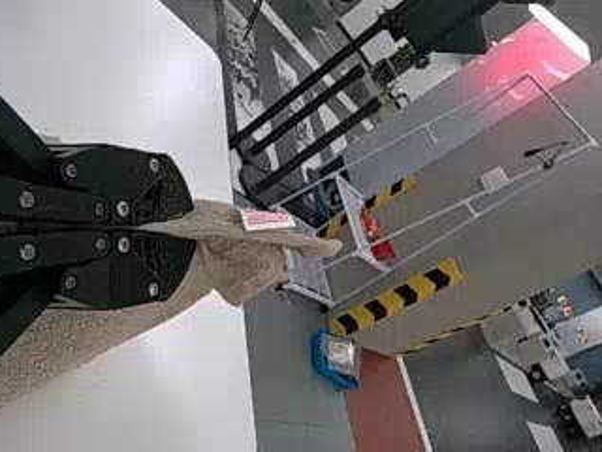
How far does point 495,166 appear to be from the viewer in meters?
2.072

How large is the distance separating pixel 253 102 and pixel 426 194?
163.1 centimetres

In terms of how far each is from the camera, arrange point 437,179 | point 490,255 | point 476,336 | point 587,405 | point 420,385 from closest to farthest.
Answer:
point 490,255 < point 437,179 < point 420,385 < point 476,336 < point 587,405

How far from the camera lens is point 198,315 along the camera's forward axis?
1.451 ft

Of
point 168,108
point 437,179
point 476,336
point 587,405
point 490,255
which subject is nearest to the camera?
point 168,108

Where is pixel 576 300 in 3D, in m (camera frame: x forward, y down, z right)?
(12.030, 2.318, 8.584)

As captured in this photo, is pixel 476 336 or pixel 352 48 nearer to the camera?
pixel 352 48

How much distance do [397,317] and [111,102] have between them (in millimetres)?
2047

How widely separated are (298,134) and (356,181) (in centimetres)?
120.0

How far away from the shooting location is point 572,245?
1.987m

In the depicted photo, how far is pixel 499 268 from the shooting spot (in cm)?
203.1

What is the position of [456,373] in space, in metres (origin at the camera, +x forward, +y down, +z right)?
(3.983, 1.483, 1.560)

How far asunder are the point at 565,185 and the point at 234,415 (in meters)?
1.938

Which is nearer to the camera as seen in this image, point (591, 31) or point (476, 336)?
point (591, 31)

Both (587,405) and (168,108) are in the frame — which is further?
(587,405)

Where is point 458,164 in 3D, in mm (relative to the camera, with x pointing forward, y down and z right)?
(2223, -343, 881)

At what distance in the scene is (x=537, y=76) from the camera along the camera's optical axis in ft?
7.198

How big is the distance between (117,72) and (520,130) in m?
2.072

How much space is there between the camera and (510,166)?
2.019 meters

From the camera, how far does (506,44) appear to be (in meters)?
2.397

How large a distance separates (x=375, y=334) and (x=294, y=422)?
82.8 centimetres

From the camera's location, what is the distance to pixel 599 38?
13.447ft

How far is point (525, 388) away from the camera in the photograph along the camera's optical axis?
21.519ft
